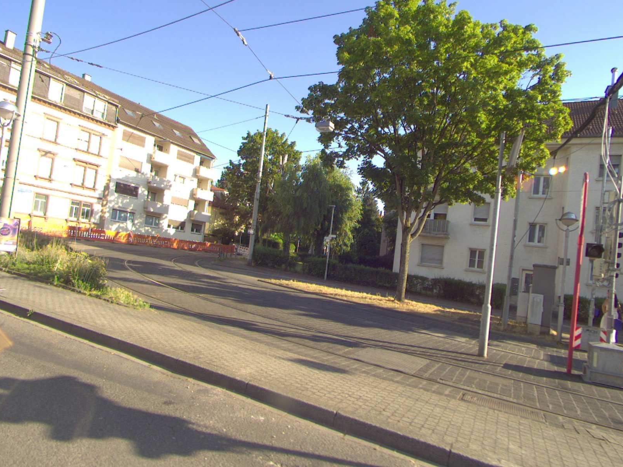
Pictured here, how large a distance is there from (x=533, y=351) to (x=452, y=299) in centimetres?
1164

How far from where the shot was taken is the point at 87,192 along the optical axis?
38.3 metres

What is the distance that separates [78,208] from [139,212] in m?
6.50

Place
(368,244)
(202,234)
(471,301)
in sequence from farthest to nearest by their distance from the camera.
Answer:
(202,234), (368,244), (471,301)

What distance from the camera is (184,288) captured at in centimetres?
1225

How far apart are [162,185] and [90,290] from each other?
128ft

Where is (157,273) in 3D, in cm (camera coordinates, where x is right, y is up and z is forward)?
(-627, -158, 1574)

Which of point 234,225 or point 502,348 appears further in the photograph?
point 234,225

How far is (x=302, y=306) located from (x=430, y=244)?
1625 cm

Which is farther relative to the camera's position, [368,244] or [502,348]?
[368,244]

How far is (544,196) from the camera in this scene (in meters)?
23.6

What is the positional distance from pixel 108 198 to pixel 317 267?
88.6 ft

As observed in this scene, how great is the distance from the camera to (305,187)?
28701mm

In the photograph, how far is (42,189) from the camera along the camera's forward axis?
34996mm

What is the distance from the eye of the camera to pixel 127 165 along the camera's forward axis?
41903 mm

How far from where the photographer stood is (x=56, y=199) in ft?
118

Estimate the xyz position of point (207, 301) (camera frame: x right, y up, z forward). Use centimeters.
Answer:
(-281, -177, 1039)

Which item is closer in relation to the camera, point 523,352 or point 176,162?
point 523,352

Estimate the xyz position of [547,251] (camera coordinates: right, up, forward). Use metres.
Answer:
(14.26, -1.08, 23.03)

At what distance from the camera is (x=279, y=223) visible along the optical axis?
28787 mm

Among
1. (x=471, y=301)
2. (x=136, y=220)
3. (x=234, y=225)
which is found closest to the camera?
(x=471, y=301)

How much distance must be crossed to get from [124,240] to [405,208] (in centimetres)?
2876

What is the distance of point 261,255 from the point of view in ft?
88.1
